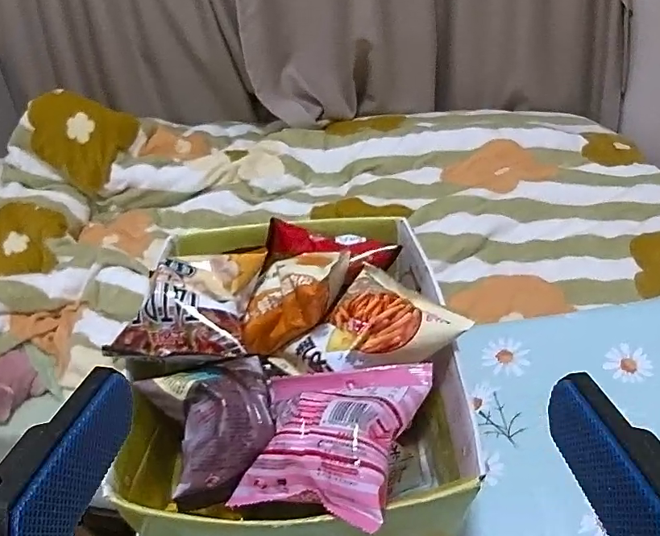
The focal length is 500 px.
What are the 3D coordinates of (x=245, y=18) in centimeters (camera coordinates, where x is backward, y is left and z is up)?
(-121.3, 23.5, 67.1)

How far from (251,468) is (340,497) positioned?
6.4 centimetres

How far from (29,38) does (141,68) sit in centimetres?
40.9

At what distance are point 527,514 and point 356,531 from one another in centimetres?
19.2

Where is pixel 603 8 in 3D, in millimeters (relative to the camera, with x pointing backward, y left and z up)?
(-1277, -890, 840)

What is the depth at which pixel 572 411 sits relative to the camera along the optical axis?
104 mm

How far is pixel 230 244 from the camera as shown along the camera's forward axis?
49.2 cm

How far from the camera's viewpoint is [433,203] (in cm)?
105.3

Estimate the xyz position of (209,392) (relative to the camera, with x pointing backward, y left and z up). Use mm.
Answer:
(-316, 80, -82)

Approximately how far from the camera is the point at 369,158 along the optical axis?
121.6cm

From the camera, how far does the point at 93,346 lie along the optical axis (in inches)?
29.12

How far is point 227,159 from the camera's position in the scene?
1.197 metres

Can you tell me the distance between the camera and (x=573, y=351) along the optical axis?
51.2 centimetres

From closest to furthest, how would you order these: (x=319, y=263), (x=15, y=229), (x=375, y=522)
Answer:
(x=375, y=522) → (x=319, y=263) → (x=15, y=229)

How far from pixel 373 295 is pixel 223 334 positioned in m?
0.117

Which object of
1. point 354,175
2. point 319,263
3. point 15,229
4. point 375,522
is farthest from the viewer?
point 354,175

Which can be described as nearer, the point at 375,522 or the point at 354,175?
the point at 375,522

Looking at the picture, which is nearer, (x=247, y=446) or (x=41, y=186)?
(x=247, y=446)

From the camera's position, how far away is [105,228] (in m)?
1.067

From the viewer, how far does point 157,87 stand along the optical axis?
1.365 meters

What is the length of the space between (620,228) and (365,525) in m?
0.975

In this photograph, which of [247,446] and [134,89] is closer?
[247,446]

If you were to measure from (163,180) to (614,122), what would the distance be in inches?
57.45
